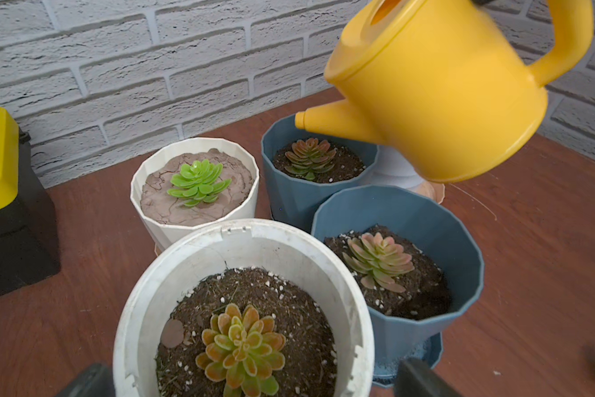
Ignoring left-right and up-down, how far ahead of the fingers along the approach axis is the wide round white plastic pot at (267, 244)?
0.154 m
How far must the arm move sideways so the gripper is aligned with the wide round white plastic pot at (267, 244)?
Right by 0.010 m
